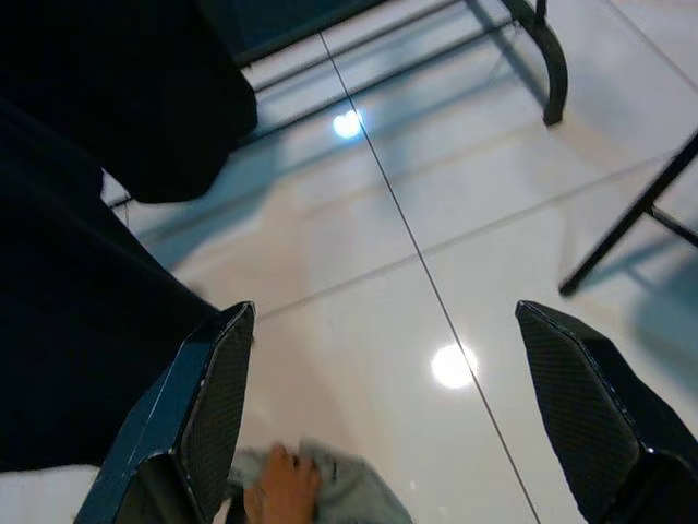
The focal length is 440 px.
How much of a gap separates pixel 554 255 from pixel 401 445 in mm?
401

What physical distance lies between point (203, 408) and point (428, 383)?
2.222 feet

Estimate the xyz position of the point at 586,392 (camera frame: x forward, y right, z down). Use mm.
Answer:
(81, 43, 25)

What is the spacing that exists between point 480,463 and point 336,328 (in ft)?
1.01

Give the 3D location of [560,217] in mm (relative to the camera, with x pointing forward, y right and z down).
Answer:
(775, 365, -64)

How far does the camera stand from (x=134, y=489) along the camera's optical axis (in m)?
0.06

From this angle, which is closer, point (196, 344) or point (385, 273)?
point (196, 344)

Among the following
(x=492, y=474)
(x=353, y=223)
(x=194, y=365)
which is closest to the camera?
(x=194, y=365)

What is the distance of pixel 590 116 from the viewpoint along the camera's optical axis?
839 millimetres

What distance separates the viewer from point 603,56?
2.900 ft

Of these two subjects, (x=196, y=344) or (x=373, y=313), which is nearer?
(x=196, y=344)

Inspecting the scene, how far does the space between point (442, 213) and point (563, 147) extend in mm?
257

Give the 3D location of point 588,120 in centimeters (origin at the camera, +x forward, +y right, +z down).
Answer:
(83.7, 44.8, -25.2)

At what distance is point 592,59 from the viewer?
2.907 feet

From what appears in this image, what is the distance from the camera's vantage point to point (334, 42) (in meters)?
1.06

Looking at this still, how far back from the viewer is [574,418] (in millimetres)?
85

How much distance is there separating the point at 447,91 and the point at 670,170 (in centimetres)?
49.6

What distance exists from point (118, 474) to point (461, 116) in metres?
0.93

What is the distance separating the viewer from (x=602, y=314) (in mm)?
694

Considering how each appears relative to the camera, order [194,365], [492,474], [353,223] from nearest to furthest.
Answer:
[194,365] → [492,474] → [353,223]

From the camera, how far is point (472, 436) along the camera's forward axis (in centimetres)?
66.5

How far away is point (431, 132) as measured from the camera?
0.90 m

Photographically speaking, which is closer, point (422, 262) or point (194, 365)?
point (194, 365)
